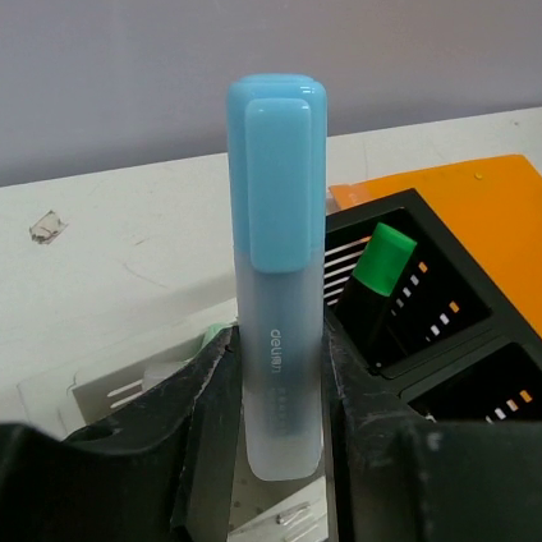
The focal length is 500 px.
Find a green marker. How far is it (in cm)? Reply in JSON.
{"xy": [385, 258], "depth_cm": 26.6}
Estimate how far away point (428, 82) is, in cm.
52.3
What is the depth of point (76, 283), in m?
0.36
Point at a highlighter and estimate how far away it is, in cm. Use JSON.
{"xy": [276, 230], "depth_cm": 12.2}
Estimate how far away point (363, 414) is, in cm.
8.5
